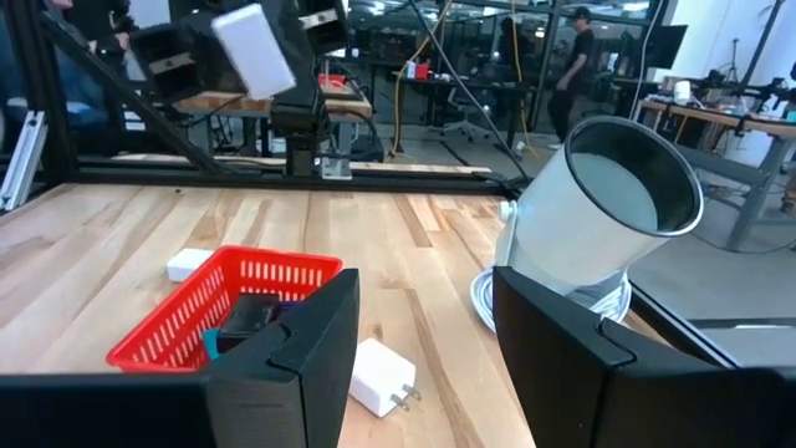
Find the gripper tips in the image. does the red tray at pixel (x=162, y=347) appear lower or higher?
Lower

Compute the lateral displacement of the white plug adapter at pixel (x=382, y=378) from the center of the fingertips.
Left 0.8 inches

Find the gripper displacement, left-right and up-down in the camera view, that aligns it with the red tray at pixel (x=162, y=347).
Left 6.8 inches / down 5.0 inches

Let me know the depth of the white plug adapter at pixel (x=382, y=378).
Approx. 11.1 inches

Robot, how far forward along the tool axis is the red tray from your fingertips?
Approx. 5.3 inches

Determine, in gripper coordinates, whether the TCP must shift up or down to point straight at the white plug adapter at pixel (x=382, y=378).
Down

